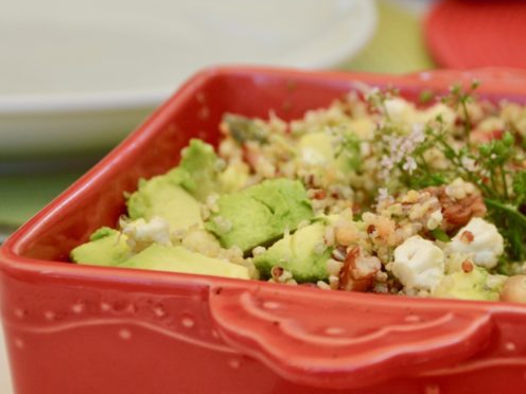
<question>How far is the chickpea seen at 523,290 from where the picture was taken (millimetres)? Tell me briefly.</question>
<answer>The depth of the chickpea seen at 523,290 is 392 millimetres.</answer>
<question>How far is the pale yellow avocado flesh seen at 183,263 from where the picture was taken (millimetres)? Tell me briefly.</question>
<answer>The depth of the pale yellow avocado flesh seen at 183,263 is 406 millimetres.</answer>
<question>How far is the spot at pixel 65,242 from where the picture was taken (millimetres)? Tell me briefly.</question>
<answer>The depth of the spot at pixel 65,242 is 418 millimetres.</answer>
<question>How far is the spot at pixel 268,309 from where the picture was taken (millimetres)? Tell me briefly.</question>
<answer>The depth of the spot at pixel 268,309 is 369 millimetres.</answer>
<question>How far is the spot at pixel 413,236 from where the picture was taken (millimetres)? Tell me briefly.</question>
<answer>The depth of the spot at pixel 413,236 is 418 millimetres.</answer>
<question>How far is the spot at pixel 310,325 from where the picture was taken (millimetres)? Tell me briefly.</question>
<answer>The depth of the spot at pixel 310,325 is 363 millimetres.</answer>
